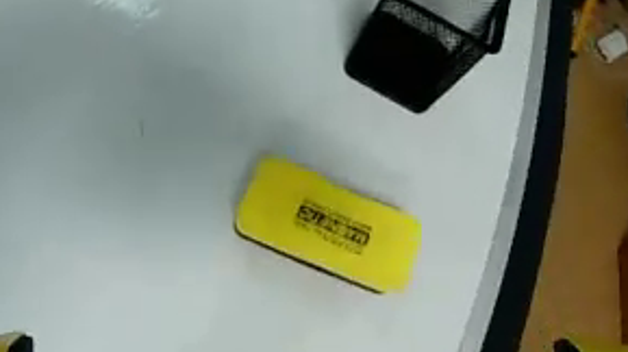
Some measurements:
The yellow eraser appears at a camera distance of 264mm.
Taking its longest dimension, the yellow eraser measures about 109mm.
The physical width of the yellow eraser comes out to 49mm.
